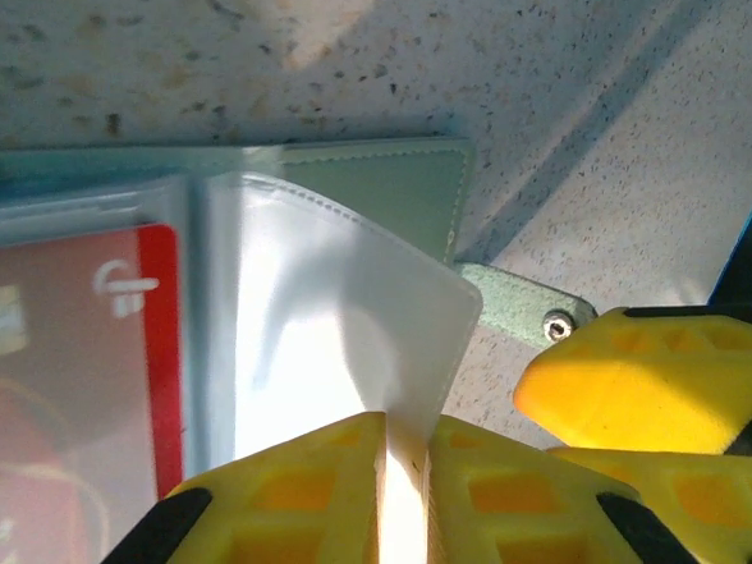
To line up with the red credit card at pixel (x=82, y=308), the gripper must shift left.
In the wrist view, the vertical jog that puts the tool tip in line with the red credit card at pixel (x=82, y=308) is 3.1 centimeters up.
